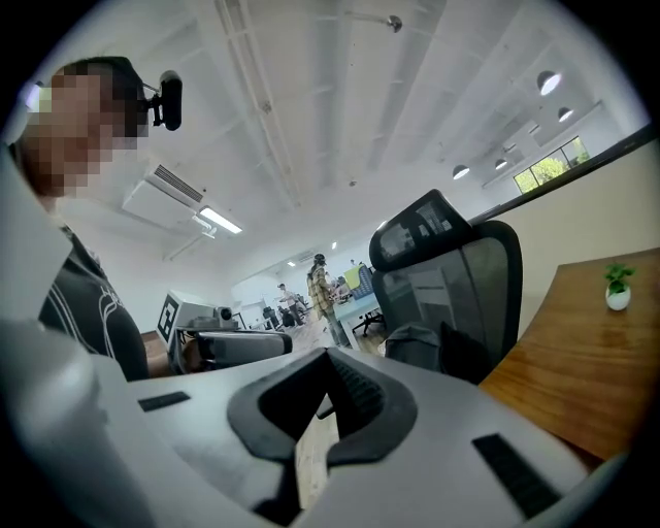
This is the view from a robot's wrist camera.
Query: If I'm looking through this camera, how far away is point (274, 341) in feet?
Result: ~0.5 ft.
Query: How far off is point (403, 172) from whoever took this picture in feet?
Result: ~12.5 ft.
Query: Can you tell how far point (273, 195) is from the camera in feet?
Result: ~10.6 ft.
Query: Give me the range from the camera to point (436, 152). Answer in feet.
Result: ~10.6 ft.
Query: how far between point (397, 133) and point (403, 172)
Answer in feet.
Result: ~4.5 ft.
Query: Depth comparison between point (405, 154) and point (397, 133): which is farther?
Result: Point (405, 154).
Query: the depth at point (330, 237) in feet?
Result: ~13.7 ft.
Query: Straight-line distance, point (405, 154) to point (274, 341) in feet?
Result: ~15.7 ft.
